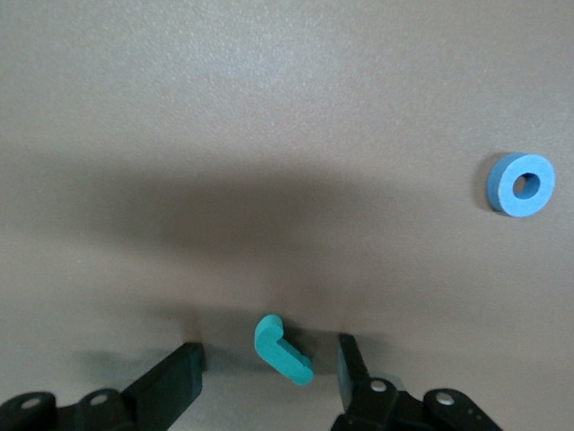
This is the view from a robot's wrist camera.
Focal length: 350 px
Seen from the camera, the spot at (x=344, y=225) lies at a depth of 14cm.
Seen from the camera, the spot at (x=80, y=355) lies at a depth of 14cm.
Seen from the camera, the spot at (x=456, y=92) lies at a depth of 13cm.
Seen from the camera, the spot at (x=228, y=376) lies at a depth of 15cm.
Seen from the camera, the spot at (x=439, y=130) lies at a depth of 13cm.
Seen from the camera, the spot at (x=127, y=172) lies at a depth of 12cm.
